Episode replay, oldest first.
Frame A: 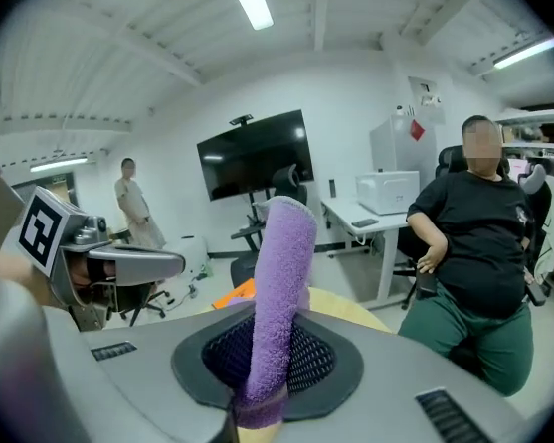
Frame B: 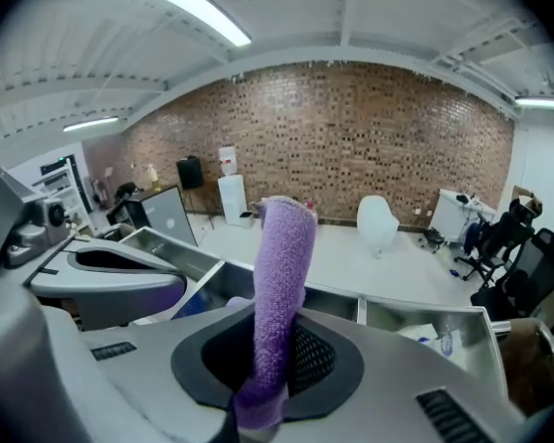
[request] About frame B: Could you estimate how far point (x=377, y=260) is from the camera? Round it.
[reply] ~2.1 metres
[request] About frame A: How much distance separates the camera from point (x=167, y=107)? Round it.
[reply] ~2.2 metres
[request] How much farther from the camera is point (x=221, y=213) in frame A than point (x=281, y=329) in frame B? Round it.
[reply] 2.5 metres
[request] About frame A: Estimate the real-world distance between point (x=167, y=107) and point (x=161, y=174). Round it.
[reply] ~1.4 metres
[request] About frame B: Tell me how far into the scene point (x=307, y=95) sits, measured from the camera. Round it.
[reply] ~2.0 metres
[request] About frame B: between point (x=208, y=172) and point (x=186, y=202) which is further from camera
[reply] point (x=186, y=202)
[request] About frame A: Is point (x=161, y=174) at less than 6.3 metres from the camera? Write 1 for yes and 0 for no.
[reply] 1
